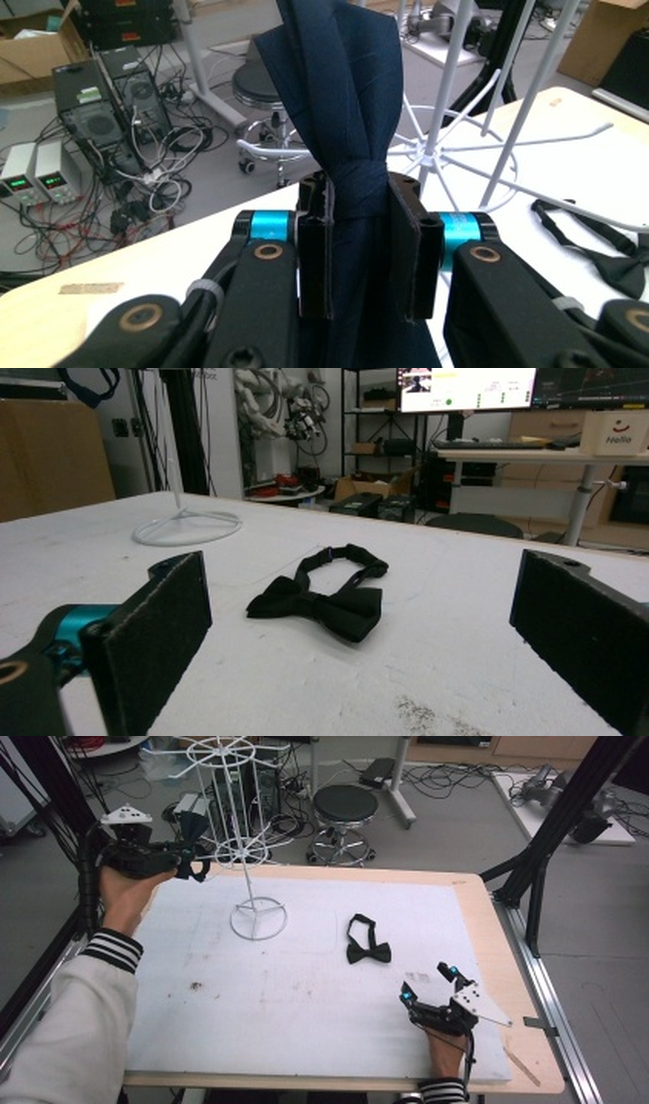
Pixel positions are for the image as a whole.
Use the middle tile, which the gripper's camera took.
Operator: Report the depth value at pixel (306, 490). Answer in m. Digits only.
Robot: 3.16
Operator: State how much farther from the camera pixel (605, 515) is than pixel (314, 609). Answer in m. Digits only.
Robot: 1.80
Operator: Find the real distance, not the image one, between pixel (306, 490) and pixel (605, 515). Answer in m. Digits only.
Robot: 2.23
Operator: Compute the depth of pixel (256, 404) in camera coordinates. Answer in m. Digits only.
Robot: 2.62
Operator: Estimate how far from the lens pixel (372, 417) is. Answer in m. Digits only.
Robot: 3.22
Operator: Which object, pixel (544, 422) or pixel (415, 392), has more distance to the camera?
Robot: pixel (544, 422)
